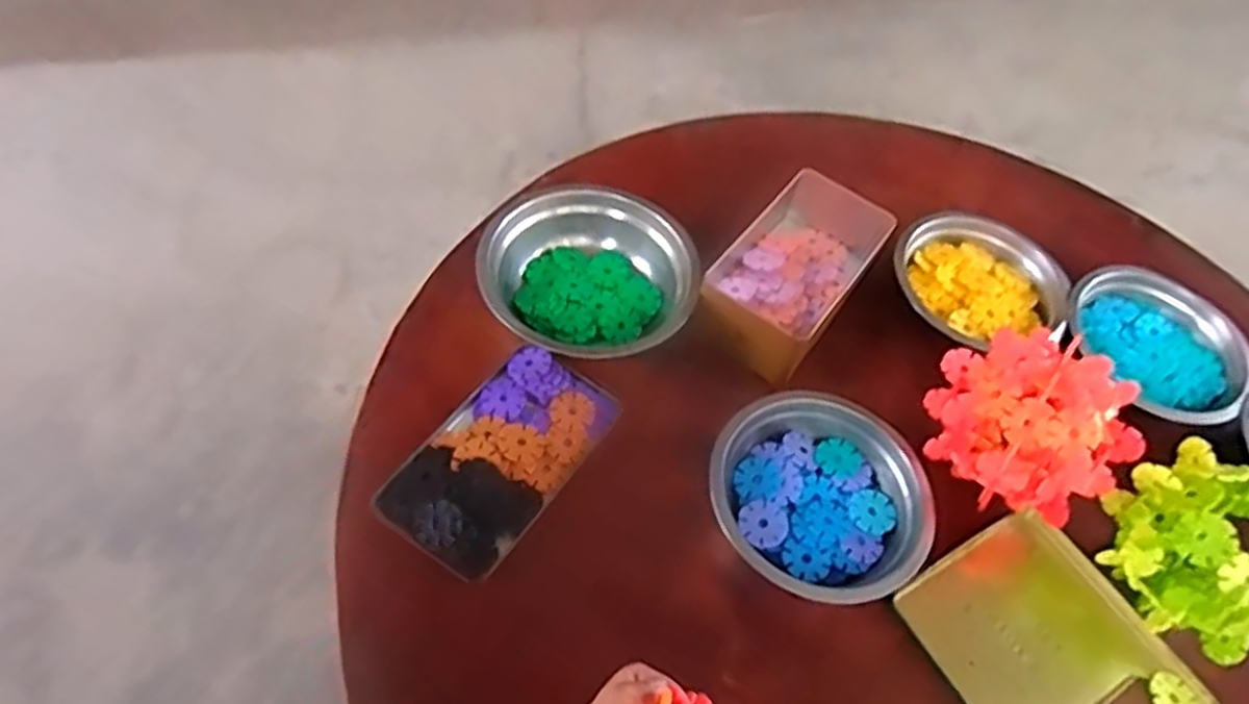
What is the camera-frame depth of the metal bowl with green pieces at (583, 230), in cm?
62.1
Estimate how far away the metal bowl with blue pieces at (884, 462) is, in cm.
54.6
